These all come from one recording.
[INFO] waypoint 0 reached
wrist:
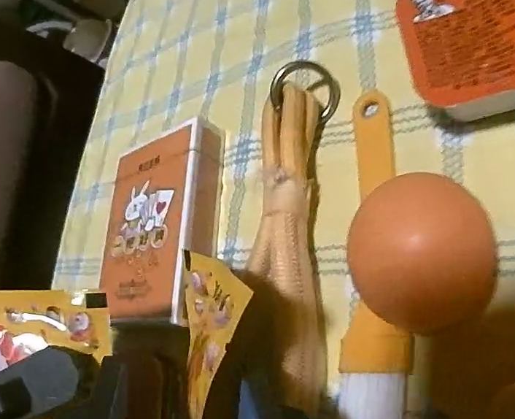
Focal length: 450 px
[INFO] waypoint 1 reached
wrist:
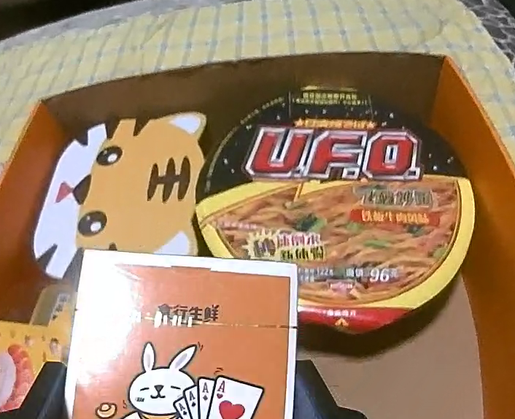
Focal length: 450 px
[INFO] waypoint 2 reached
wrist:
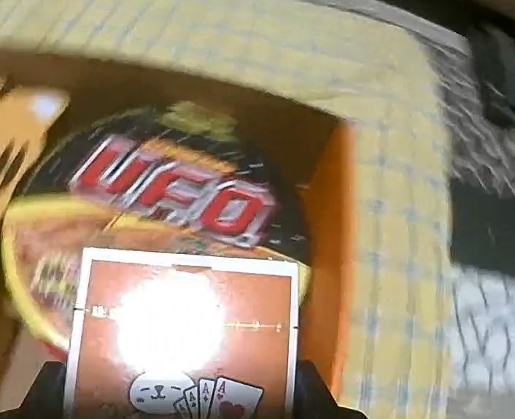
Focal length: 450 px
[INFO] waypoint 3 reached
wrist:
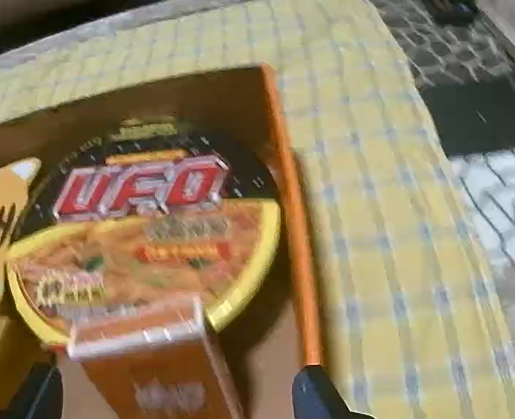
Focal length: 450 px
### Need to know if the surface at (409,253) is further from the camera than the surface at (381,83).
No.

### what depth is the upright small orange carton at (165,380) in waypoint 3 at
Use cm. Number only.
17.9

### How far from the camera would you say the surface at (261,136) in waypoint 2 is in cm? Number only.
28.3

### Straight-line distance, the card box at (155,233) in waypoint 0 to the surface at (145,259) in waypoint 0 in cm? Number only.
1.1

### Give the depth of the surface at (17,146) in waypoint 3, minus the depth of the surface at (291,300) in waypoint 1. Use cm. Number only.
18.4

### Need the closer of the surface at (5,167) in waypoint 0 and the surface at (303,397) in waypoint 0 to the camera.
surface at (303,397) in waypoint 0

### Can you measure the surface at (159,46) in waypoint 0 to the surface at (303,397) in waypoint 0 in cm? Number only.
23.0

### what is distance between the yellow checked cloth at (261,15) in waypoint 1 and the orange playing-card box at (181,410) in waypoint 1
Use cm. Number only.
49.9

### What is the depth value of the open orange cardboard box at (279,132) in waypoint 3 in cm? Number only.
22.8

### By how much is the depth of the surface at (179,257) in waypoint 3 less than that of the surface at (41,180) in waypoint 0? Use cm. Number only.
46.3

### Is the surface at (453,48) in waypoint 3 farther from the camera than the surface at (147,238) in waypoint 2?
Yes.

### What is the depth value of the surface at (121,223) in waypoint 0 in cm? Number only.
19.8

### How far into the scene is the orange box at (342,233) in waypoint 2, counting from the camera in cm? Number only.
22.1

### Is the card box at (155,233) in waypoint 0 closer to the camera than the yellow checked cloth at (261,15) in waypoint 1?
Yes.

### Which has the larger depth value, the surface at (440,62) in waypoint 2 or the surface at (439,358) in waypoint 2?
surface at (440,62) in waypoint 2

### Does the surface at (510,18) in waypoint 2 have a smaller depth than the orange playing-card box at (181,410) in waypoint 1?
No.

